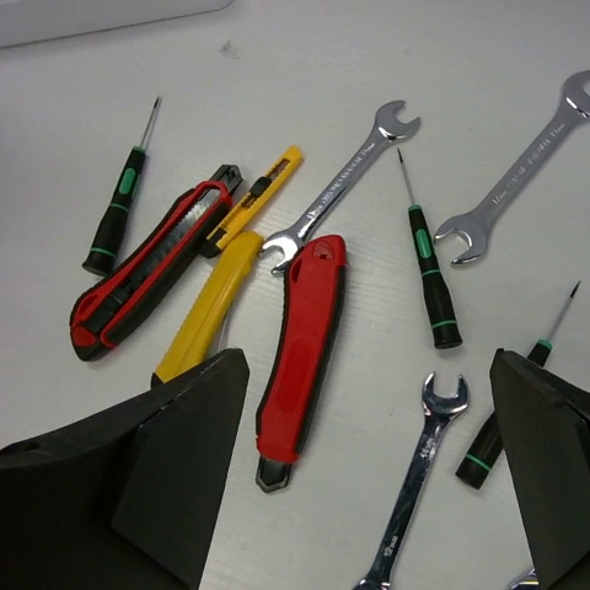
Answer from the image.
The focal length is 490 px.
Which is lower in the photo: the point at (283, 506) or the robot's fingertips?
The point at (283, 506) is lower in the photo.
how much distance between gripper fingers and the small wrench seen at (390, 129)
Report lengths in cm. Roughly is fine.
The Euclidean distance from the gripper fingertips to the small wrench seen at (390, 129) is 24 cm.
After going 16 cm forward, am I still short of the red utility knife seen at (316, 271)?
No.
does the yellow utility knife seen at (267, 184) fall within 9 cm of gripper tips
No.
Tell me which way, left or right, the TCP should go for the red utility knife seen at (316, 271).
To line up with the red utility knife seen at (316, 271), the gripper must shift left.
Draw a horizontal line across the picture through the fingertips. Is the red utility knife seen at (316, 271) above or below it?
In the picture, the red utility knife seen at (316, 271) is above the fingertips.
